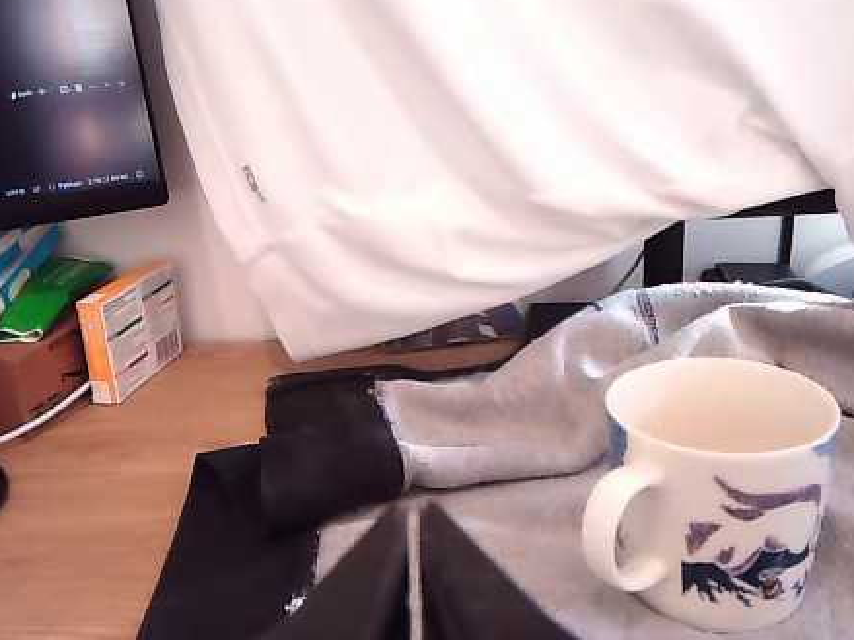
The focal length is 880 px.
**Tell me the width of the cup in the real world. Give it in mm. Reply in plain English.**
Looks like 76 mm.

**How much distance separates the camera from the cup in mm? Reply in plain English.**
Close to 302 mm.

